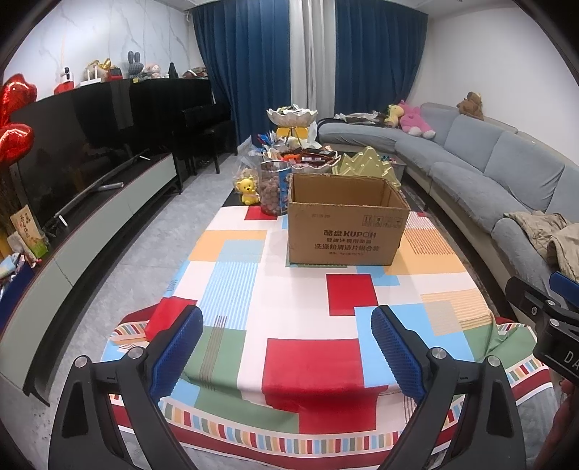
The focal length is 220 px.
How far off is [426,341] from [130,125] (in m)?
2.27

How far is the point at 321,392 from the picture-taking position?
27.5 centimetres

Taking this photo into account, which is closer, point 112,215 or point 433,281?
point 433,281

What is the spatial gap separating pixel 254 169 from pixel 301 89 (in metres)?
2.34

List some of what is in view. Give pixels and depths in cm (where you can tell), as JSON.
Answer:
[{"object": "open brown cardboard box", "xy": [347, 224], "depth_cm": 41.1}, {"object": "gold mountain-shaped tin", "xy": [366, 165], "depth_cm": 59.2}, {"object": "TV", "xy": [72, 144]}]

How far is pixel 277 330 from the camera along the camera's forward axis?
362mm

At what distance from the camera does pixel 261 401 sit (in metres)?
0.28

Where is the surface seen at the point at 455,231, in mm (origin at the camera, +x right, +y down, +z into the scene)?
(1172, -97, 1224)

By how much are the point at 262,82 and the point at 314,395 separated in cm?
297.1

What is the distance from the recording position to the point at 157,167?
1.42 metres

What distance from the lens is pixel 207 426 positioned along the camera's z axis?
207mm

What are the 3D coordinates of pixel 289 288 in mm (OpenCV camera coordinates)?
(5, 85, 436)

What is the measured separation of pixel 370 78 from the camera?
6.904 feet

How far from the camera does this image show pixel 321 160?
70.9 centimetres

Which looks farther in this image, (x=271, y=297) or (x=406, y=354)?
(x=271, y=297)

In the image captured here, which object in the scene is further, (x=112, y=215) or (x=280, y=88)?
(x=280, y=88)

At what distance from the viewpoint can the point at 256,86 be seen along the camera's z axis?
223.2 centimetres

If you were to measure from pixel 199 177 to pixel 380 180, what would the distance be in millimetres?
2079
